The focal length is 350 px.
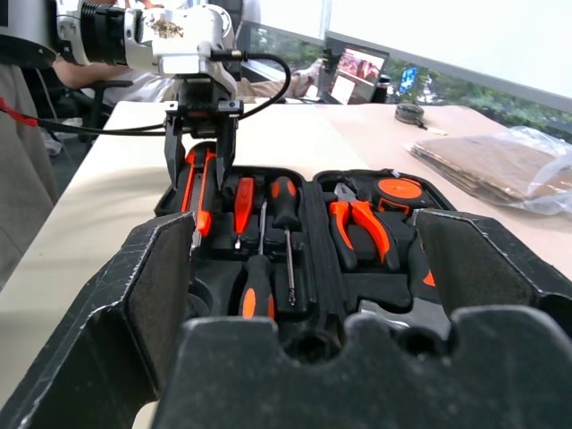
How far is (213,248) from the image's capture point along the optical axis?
0.981ft

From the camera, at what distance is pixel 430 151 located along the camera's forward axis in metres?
0.53

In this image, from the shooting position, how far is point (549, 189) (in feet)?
1.42

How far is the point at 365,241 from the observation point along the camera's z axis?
318 millimetres

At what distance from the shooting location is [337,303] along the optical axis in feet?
0.81

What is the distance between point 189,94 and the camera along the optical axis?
0.31 meters

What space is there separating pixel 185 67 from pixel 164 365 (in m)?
0.25

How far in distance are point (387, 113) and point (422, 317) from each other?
607 millimetres

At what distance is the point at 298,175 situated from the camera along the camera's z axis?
0.40 meters

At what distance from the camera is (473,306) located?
74 mm

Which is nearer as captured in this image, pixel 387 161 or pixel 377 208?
pixel 377 208

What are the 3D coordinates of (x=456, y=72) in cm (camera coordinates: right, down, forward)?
(44.5, -34.9, 89.0)

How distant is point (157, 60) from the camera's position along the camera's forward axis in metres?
0.28

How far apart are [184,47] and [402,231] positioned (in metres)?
0.24

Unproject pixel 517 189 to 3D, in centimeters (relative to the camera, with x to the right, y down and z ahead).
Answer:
(28.7, -2.4, 42.4)

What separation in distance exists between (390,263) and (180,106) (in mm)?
226

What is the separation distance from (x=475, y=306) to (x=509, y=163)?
505 millimetres

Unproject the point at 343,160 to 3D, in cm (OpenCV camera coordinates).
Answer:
(9.5, -7.5, 53.4)

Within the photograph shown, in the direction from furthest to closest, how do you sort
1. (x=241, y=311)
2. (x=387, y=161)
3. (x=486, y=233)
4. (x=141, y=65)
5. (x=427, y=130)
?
(x=427, y=130) → (x=387, y=161) → (x=141, y=65) → (x=241, y=311) → (x=486, y=233)

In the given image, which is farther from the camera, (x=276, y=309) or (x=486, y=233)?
(x=276, y=309)

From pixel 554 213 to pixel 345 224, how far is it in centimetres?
27.8

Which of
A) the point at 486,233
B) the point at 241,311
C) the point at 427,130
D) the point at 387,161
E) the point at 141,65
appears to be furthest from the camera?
the point at 427,130

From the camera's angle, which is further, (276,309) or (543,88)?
(543,88)
